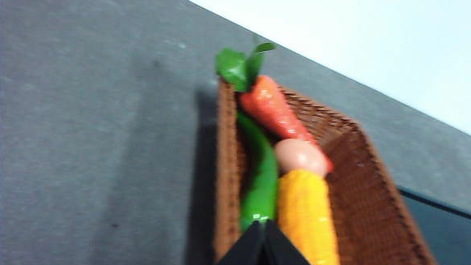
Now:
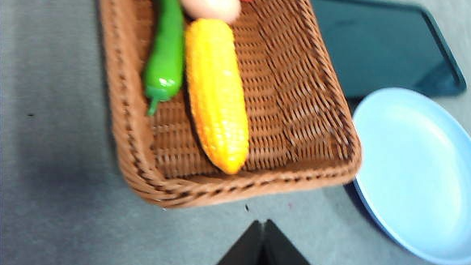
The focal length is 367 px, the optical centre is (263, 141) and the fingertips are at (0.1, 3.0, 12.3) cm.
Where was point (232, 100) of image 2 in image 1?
[328, 247]
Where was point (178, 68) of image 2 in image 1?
[271, 209]
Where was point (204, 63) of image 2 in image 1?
[300, 206]
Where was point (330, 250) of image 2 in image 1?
out of view
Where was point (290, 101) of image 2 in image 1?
out of view
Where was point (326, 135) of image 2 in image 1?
out of view
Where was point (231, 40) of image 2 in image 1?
[325, 190]
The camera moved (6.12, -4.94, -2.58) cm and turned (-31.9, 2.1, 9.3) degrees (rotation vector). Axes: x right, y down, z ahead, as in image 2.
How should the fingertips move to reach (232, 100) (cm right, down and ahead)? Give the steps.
Same point in image 1: (328, 247)
Lens distortion: small
With the camera's turn undone = (328, 247) rotated by (31.9, -2.1, -9.3) degrees = (314, 27)
Disparity in x = 314 - 232 = 82 px
Pixels from centre = 314 - 263 = 51 px
Depth = (focal length · move right - pixels from centre · move ahead) / disparity = (367 · 6.12 - 51 · (-2.58)) / 82 = (2246.04 - (-131.58)) / 82 = 2377.62 / 82 = 29.0 cm
Right of the camera = (x - centre x) · depth / focal length = (232 - 263) · 29.0 / 367 = -2.4 cm
Down from the camera = (y - centre y) · depth / focal length = (100 - 141) · 29.0 / 367 = -3.2 cm
Offset = (right, down, depth) - fingertips = (-2.4, -3.2, 29.0) - (0.1, 3.0, 12.3) = (-2.5, -6.2, 16.7) cm
Would closing now pinch that exact spot? no
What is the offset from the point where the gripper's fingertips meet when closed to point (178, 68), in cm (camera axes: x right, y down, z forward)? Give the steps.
Same point in image 1: (271, 209)
Lens distortion: small
With the camera's turn undone = (271, 209) rotated by (31.9, -2.1, -9.3) degrees = (251, -3)
Disparity in x = 251 - 178 = 73 px
Pixels from centre = 251 - 263 = -12 px
Depth = (focal length · move right - pixels from centre · move ahead) / disparity = (367 · 6.12 - (-12) · (-2.58)) / 73 = (2246.04 - 30.96) / 73 = 2215.08 / 73 = 30.3 cm
Right of the camera = (x - centre x) · depth / focal length = (178 - 263) · 30.3 / 367 = -7.0 cm
Down from the camera = (y - centre y) · depth / focal length = (68 - 141) · 30.3 / 367 = -6.0 cm
Offset = (right, down, depth) - fingertips = (-7.0, -6.0, 30.3) - (0.1, 3.0, 12.3) = (-7.1, -9.0, 18.0) cm
Would closing now pinch that exact spot? no
